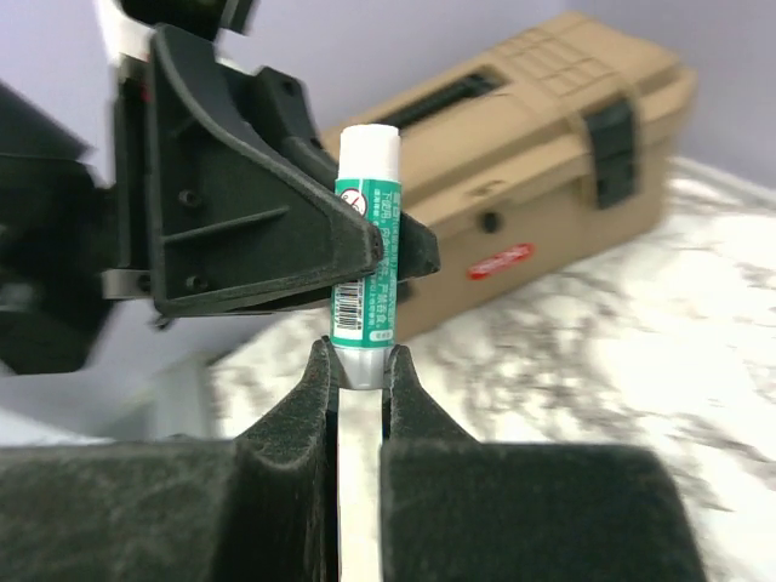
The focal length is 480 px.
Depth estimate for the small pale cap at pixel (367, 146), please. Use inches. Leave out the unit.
5.1

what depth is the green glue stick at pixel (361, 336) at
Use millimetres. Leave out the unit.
130

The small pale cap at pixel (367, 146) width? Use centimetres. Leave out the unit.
1.6

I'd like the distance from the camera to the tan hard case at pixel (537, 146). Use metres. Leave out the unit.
0.462

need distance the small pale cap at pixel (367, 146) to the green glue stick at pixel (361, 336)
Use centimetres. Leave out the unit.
5.2

